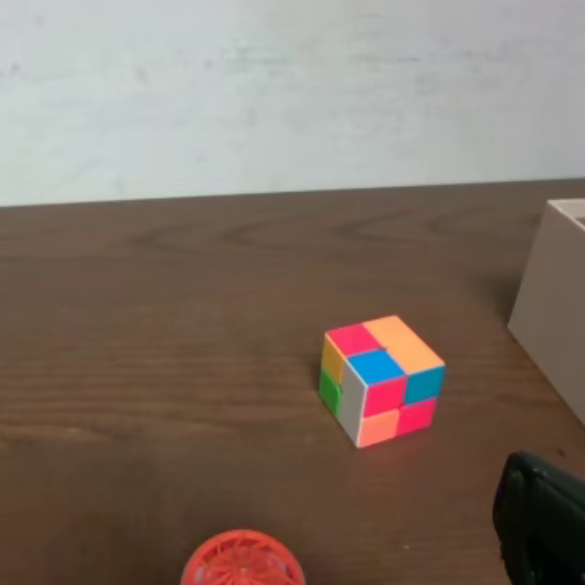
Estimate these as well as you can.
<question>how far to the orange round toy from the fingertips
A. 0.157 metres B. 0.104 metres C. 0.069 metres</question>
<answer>A</answer>
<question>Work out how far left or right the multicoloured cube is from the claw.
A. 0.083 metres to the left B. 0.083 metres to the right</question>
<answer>B</answer>
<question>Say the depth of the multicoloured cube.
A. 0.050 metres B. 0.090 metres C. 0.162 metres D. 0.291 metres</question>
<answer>D</answer>
